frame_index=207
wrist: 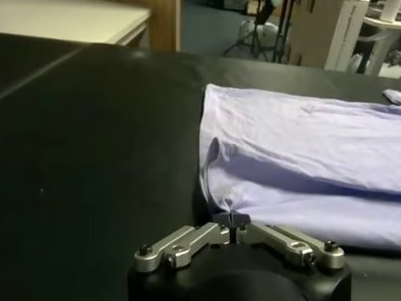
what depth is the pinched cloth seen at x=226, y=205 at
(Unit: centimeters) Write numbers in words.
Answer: Twenty-six centimetres
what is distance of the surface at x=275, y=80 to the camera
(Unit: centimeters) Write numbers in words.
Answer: Fifty-three centimetres
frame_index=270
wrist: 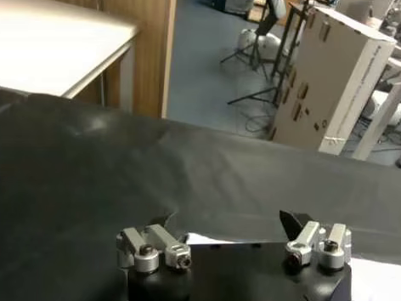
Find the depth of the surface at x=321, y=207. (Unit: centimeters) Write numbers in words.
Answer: Thirty-four centimetres
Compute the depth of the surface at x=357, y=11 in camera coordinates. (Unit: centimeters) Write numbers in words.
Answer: Two hundred eleven centimetres
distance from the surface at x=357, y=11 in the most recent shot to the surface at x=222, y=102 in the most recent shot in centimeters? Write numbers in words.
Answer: One hundred twenty-eight centimetres
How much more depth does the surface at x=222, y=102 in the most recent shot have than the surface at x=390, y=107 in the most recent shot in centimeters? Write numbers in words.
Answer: One hundred eleven centimetres
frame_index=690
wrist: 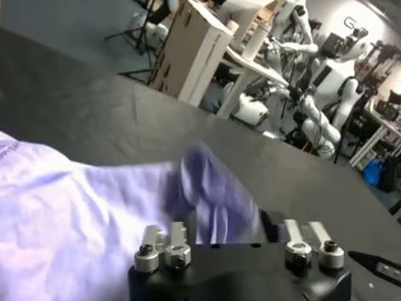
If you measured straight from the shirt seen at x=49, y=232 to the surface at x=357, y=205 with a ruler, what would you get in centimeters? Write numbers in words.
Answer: Sixty-two centimetres
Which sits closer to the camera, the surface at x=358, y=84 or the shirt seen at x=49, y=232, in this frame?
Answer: The shirt seen at x=49, y=232
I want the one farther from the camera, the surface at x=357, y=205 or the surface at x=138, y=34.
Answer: The surface at x=138, y=34
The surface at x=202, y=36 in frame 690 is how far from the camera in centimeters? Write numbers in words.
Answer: One hundred twenty-three centimetres
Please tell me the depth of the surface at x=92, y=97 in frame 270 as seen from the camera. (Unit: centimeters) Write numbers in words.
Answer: One hundred seven centimetres
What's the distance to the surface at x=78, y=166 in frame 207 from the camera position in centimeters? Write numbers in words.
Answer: Thirty centimetres
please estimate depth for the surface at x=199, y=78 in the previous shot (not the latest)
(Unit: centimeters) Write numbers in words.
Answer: Two hundred seventy-one centimetres
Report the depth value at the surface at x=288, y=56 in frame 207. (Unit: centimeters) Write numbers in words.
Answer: One hundred eighty-six centimetres
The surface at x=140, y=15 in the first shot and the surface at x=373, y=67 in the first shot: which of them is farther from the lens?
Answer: The surface at x=373, y=67 in the first shot
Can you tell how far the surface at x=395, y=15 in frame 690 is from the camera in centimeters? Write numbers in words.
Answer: Five hundred forty-two centimetres
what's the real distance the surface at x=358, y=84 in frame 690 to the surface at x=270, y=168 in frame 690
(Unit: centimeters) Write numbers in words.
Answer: One hundred fifty-nine centimetres
